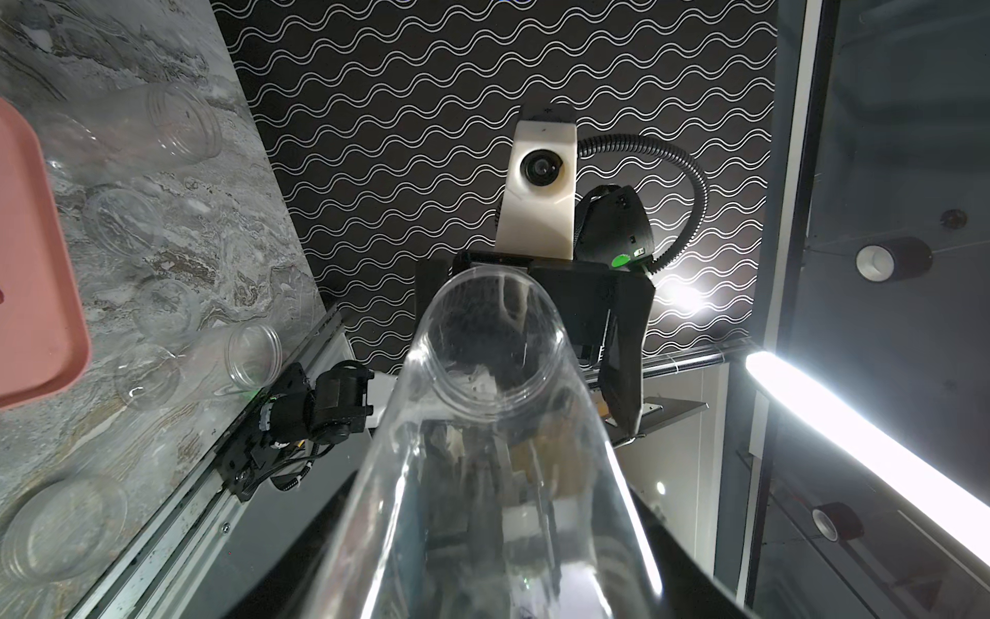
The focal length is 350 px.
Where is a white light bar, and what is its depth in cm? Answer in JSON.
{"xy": [867, 460], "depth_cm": 47.9}
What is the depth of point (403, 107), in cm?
63.4
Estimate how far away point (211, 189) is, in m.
0.473
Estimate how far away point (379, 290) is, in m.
0.747
